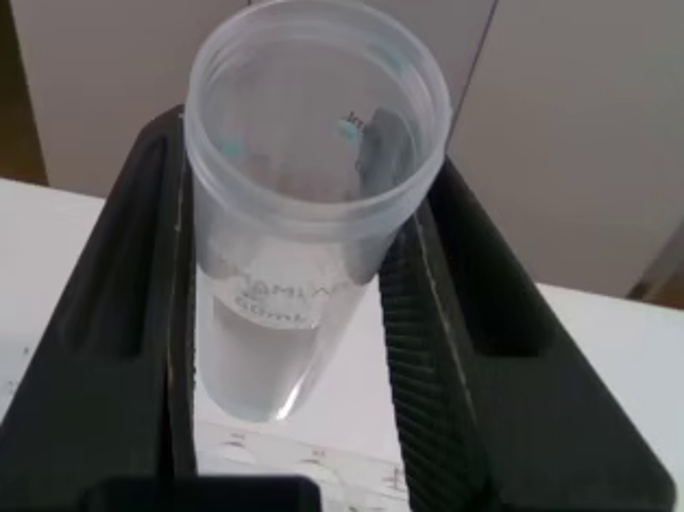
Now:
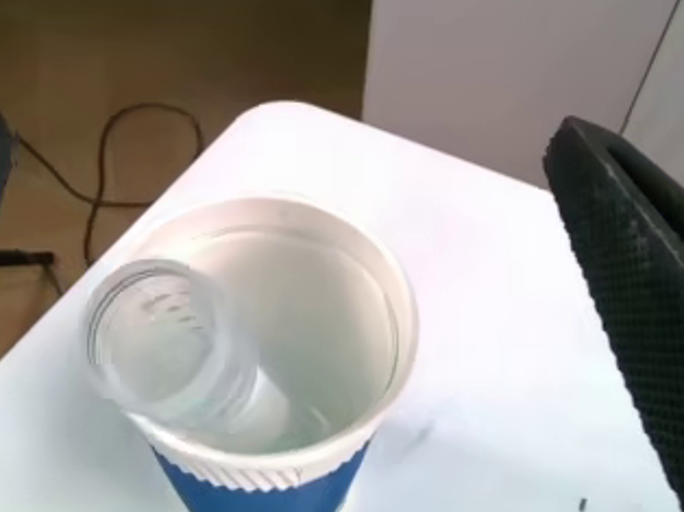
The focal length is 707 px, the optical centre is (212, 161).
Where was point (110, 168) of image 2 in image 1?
out of view
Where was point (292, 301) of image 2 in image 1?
out of view
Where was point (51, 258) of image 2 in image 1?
out of view
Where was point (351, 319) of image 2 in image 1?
out of view
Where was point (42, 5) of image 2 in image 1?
out of view
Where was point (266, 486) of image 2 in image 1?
out of view
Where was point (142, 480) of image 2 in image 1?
out of view
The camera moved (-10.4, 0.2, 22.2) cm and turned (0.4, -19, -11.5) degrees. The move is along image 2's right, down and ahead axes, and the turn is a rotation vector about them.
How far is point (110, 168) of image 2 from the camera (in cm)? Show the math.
Match in image 1: out of view, so can't triangulate
Estimated depth ≈ 144.5 cm
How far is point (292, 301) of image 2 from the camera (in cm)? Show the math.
Match in image 1: out of view, so can't triangulate
Estimated depth ≈ 17.8 cm
